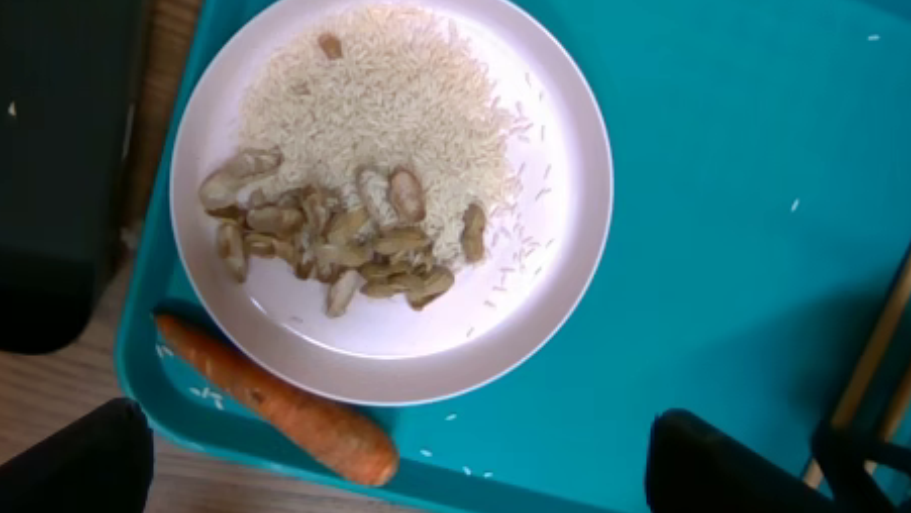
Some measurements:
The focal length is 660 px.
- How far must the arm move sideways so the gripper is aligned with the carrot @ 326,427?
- Close to 33 mm left.
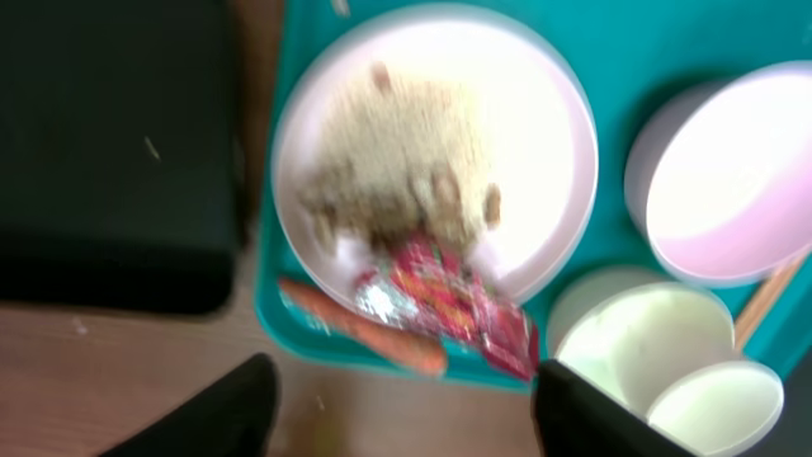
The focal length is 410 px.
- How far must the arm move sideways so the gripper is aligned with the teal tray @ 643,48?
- Close to 136 mm right.
